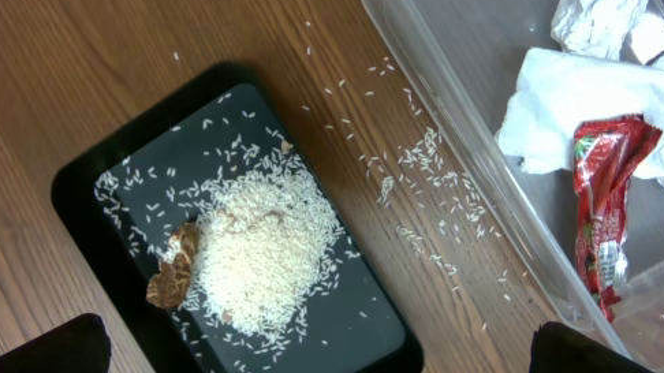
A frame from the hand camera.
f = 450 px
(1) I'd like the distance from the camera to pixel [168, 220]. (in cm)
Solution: 36.4
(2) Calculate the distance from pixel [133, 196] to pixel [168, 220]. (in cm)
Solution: 3.7
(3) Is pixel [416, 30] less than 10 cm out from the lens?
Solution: No.
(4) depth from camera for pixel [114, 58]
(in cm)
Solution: 35.8
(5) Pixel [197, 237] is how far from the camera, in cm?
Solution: 35.7
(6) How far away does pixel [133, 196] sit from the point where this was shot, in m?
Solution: 0.365
